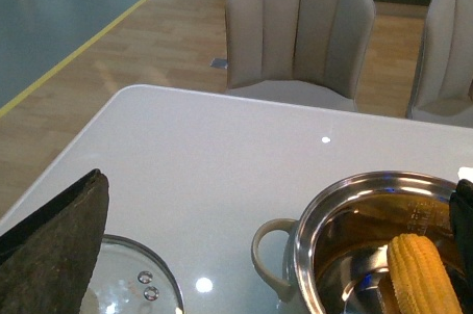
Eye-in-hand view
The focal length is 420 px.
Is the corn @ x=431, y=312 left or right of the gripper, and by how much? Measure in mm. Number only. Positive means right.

146

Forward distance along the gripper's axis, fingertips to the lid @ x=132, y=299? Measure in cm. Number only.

21.0

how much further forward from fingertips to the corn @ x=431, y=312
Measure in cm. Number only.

12.4

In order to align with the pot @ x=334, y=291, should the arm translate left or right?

right

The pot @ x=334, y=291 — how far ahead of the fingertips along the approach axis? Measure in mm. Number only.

183

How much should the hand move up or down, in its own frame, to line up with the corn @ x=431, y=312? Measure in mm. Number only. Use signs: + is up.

-244

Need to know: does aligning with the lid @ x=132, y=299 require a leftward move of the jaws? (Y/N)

Y

